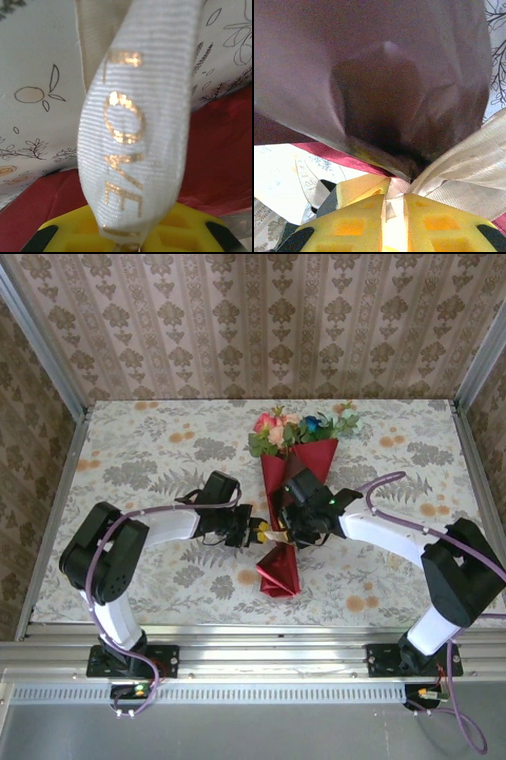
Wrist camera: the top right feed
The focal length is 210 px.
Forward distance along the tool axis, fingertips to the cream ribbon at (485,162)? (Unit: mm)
10
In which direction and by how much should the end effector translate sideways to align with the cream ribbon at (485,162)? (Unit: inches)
right 1.7
